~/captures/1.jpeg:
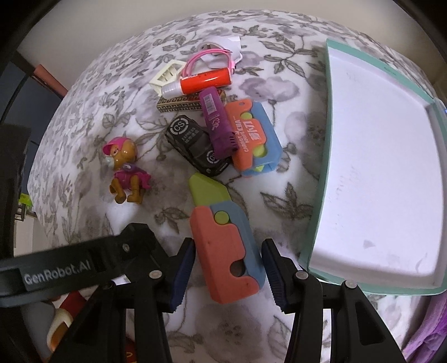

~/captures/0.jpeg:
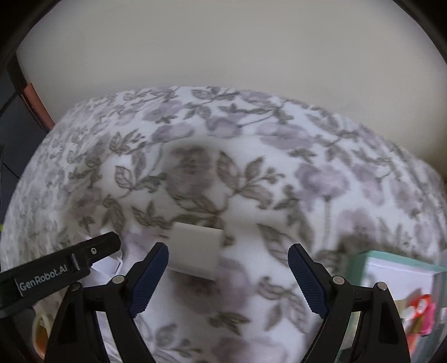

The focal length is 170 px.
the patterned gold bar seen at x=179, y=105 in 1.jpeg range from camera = 16.7 centimetres
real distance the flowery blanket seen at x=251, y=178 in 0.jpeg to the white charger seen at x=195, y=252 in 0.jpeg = 9.8 centimetres
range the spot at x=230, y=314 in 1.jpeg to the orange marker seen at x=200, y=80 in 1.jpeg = 21.8 centimetres
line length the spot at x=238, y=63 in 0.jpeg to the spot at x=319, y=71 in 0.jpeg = 14.2 centimetres
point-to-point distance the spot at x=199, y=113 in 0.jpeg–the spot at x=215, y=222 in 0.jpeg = 17.7 centimetres
